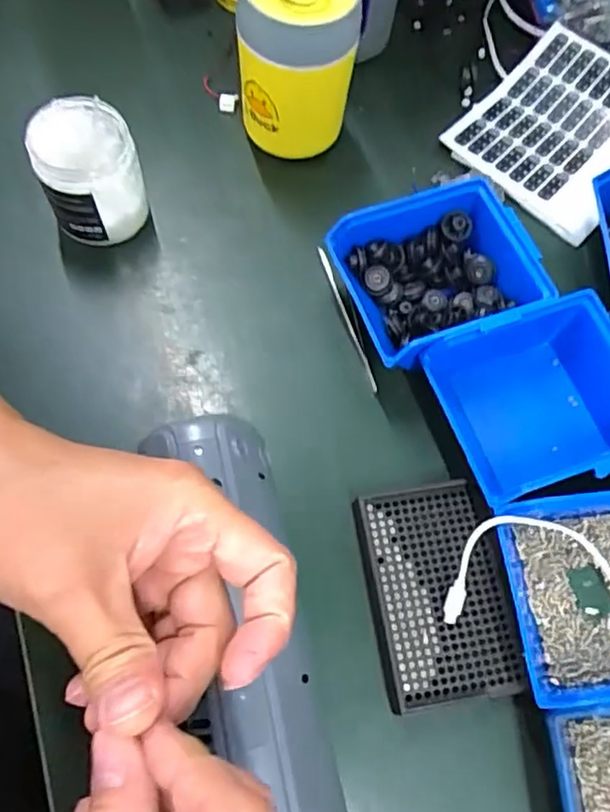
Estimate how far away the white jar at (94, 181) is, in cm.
48.4
